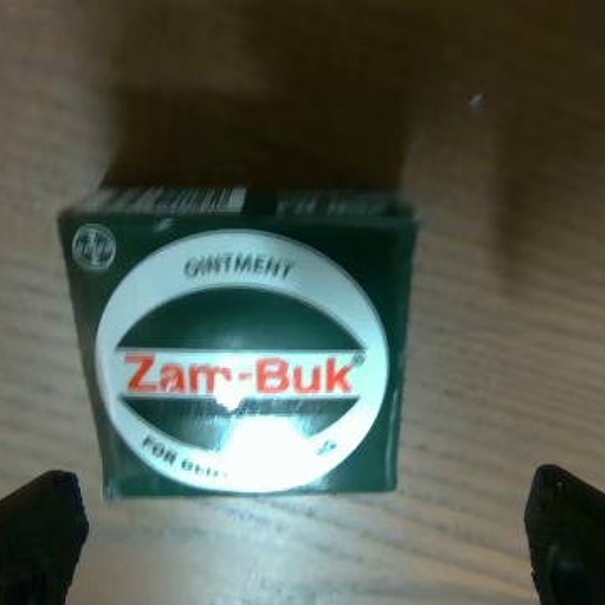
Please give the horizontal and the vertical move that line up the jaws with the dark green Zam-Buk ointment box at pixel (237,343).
left by 8 mm; up by 23 mm
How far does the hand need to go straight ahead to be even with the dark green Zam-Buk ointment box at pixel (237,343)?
13 mm
